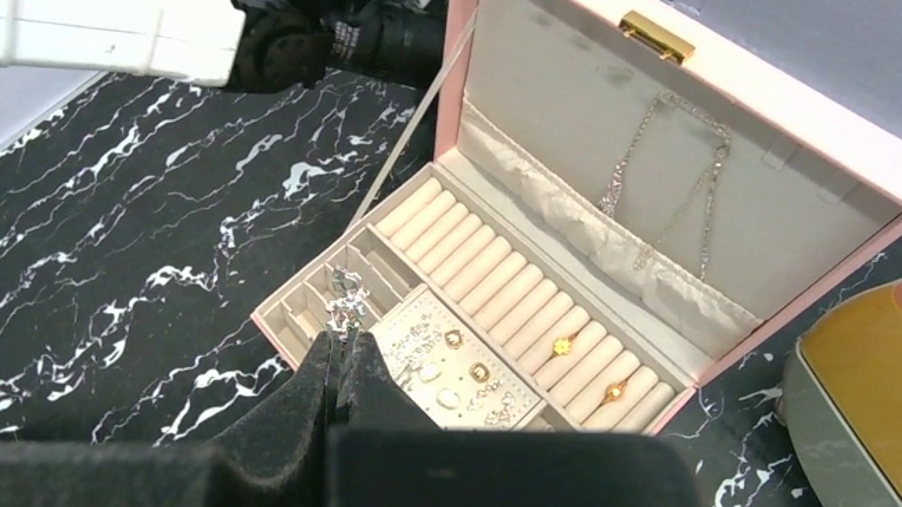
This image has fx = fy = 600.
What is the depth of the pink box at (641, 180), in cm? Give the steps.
True size ≈ 21.5 cm
Endpoints: (528, 384), (721, 36)
Apparent size = √((721 - 528)² + (384 - 36)²) = 398 px
Distance from the camera = focal length · true size / apparent size = 600 · 21.5 / 398 = 32.4 cm
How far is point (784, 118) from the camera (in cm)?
22.2
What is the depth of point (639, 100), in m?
0.286
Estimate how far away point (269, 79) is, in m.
0.381
